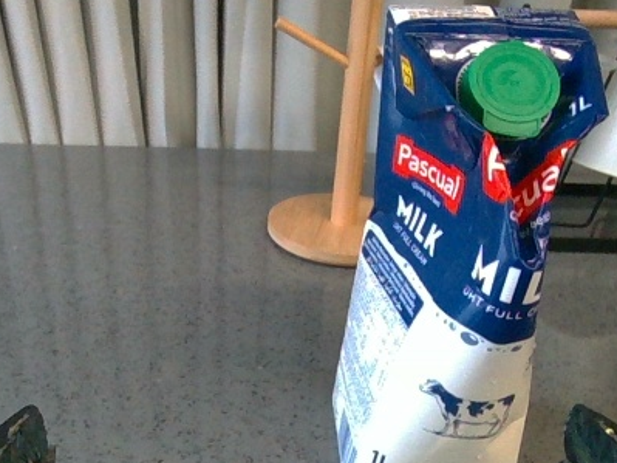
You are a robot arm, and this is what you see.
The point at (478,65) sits 8 inches from the camera.
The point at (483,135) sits 8 inches from the camera.
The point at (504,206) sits 8 inches from the camera.
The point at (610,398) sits 14 inches from the camera.
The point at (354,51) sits 18 inches from the camera.
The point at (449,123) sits 8 inches from the camera.
